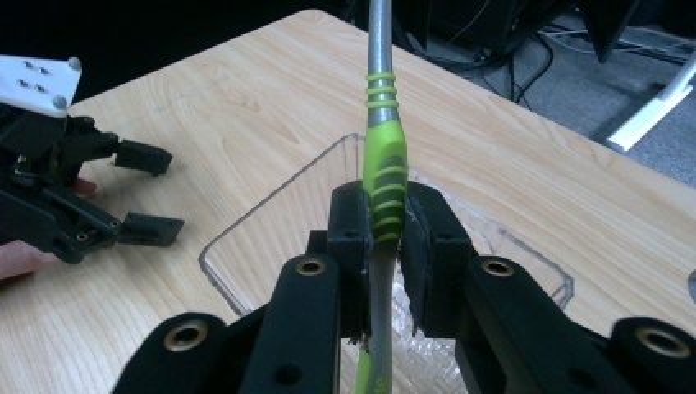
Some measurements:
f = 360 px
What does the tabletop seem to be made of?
It seems to be made of light wood or a wood-effect laminate.

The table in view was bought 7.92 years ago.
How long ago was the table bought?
The table was bought 7.92 years ago.

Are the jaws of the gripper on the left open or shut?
They are open, with a gap between them.

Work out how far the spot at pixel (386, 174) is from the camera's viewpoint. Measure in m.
0.093

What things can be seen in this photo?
There is a green and grey stick-like handle, black gripper jaws, another black gripper on the left, a clear plastic container, a wooden table, part of a hand, and some cables on the floor.

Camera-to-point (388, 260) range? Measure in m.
0.099

